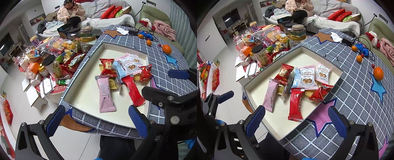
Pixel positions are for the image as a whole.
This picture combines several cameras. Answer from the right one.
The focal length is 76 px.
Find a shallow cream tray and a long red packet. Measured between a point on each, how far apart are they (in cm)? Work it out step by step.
Shallow cream tray: at (275, 122), depth ~ 18.8 cm
Long red packet: at (296, 104), depth ~ 18.6 cm
Gap across the image ~ 7.8 cm
Depth gap = 18.8 - 18.6 = 0.2 cm
Straight-line distance = sqrt(gap across the image**2 + depth gap**2) = sqrt(7.8**2 + 0.2**2) = 7.8 cm
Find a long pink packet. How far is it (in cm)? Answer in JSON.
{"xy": [270, 94], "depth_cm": 20.3}
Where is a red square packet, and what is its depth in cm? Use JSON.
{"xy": [284, 73], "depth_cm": 20.9}
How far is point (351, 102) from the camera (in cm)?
19.2
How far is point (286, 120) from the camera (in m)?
0.189
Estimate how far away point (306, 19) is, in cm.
101.2
